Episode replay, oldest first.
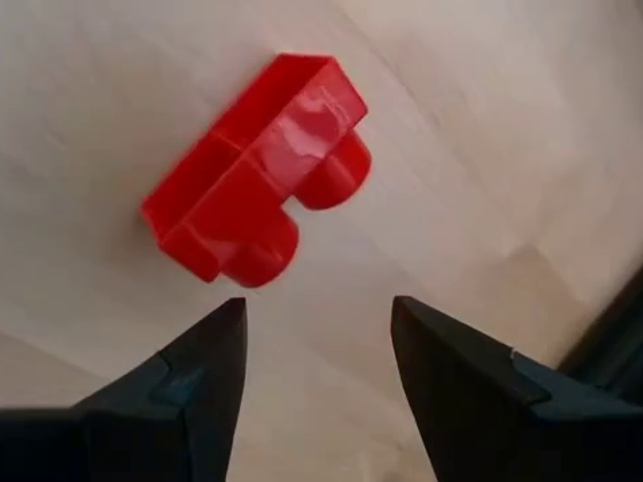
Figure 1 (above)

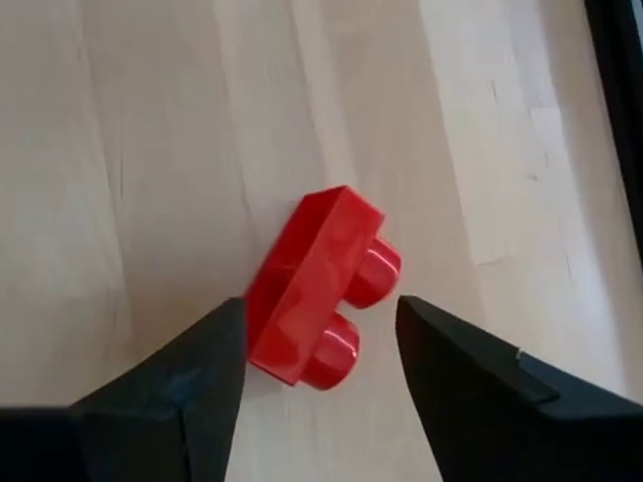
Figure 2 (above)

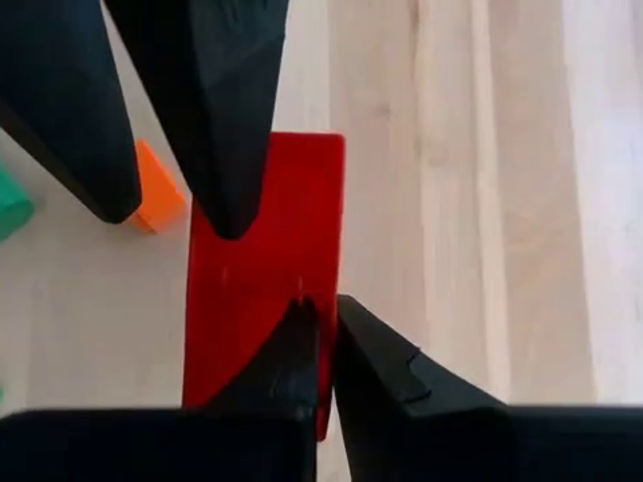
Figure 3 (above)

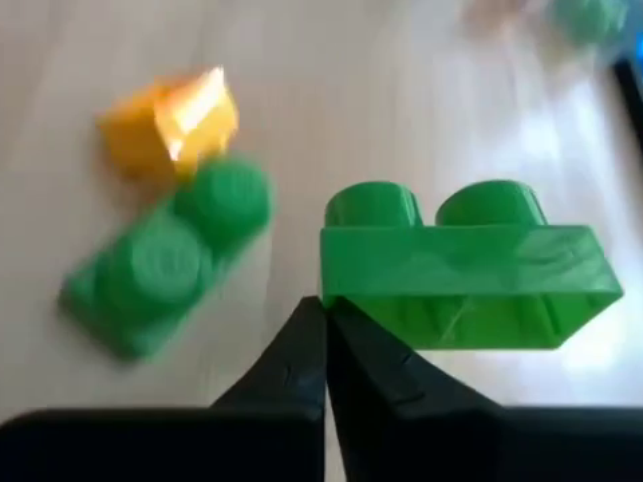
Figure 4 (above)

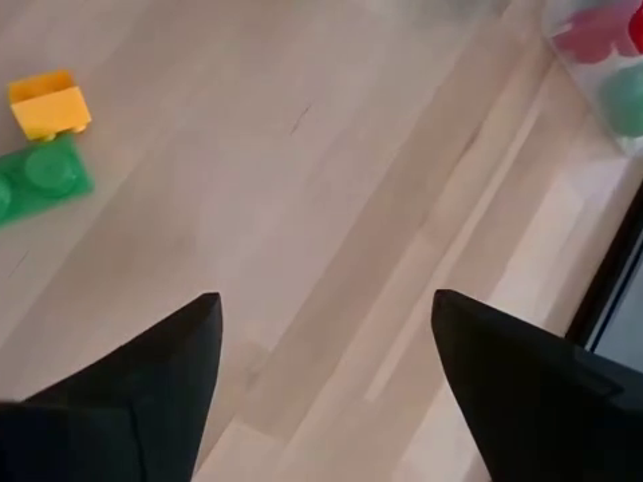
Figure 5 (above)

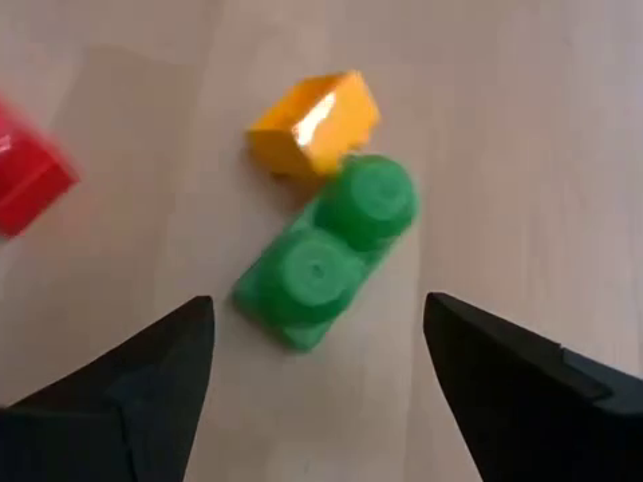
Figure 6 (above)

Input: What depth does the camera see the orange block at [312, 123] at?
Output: 0.135 meters
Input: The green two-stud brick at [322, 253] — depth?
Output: 0.121 meters
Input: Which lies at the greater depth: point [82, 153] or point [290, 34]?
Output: Point [290, 34]
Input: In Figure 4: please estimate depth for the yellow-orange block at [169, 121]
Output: 0.125 meters
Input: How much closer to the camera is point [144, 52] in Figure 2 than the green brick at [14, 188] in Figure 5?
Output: 0.042 meters
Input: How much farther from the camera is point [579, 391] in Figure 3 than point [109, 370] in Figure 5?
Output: 0.177 meters
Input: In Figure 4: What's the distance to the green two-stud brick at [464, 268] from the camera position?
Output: 0.106 meters
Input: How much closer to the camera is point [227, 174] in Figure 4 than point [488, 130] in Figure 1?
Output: 0.051 meters
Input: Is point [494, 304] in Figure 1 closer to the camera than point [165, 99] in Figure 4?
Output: No
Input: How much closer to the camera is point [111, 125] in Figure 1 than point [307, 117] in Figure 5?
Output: 0.174 meters
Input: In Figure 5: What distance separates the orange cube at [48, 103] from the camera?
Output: 0.196 meters
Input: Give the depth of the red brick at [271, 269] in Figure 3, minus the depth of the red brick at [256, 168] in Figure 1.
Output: -0.024 meters
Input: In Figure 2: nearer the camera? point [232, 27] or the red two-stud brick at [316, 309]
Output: The red two-stud brick at [316, 309]
